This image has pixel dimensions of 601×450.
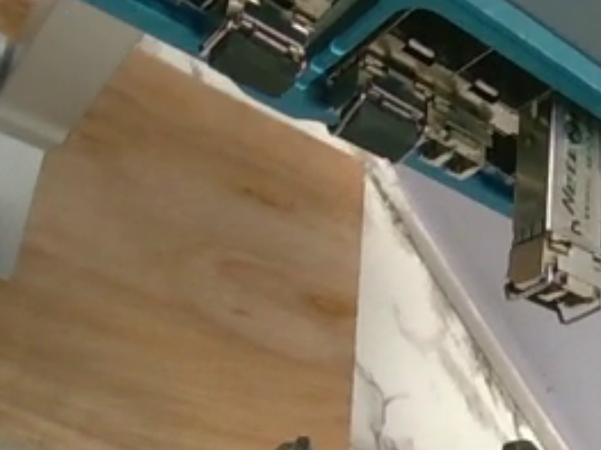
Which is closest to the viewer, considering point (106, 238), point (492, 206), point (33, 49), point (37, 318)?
point (492, 206)

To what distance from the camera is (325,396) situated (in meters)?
0.443

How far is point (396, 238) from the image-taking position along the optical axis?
54.8 cm

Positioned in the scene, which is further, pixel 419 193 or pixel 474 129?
pixel 419 193

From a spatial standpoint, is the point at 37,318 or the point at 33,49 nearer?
the point at 33,49

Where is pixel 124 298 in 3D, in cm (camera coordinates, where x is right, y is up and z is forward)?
(-7.7, -3.3, 41.4)

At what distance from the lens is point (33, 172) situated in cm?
41.9

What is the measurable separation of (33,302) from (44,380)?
34mm

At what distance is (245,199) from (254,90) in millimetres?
339

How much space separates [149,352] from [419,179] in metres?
0.232

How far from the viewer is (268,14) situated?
137mm

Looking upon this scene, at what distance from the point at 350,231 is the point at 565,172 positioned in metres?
0.365

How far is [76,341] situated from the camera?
392mm

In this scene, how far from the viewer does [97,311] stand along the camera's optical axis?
40.3 centimetres

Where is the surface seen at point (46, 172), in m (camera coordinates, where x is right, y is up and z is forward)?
(-0.111, 0.022, 0.426)

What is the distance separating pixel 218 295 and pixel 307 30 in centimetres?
30.8

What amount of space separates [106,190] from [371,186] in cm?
17.3

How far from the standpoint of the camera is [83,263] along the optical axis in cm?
41.2

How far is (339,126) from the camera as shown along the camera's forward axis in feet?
0.484

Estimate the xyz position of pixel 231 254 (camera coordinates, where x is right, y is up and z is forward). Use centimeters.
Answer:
(-3.3, -1.6, 45.7)

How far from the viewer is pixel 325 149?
0.529 meters

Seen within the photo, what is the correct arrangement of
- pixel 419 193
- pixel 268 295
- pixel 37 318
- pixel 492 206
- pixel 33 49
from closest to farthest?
pixel 492 206
pixel 33 49
pixel 37 318
pixel 268 295
pixel 419 193

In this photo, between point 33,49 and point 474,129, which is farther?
point 33,49
